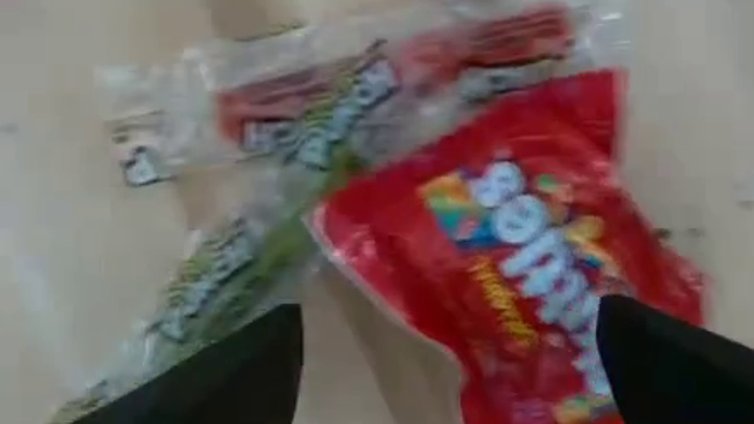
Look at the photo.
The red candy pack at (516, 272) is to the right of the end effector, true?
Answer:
Yes
